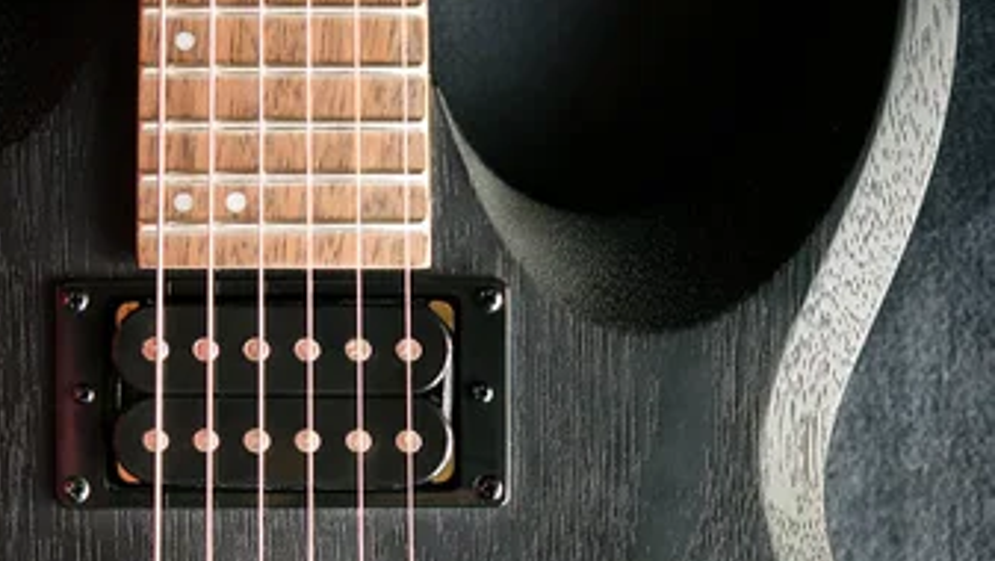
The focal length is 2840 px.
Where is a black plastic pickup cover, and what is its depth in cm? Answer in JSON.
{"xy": [341, 323], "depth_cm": 57.1}
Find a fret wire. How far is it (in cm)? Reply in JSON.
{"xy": [293, 13], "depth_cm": 57.5}
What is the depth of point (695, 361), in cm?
57.0
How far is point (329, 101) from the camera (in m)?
0.575
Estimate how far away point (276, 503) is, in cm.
57.0
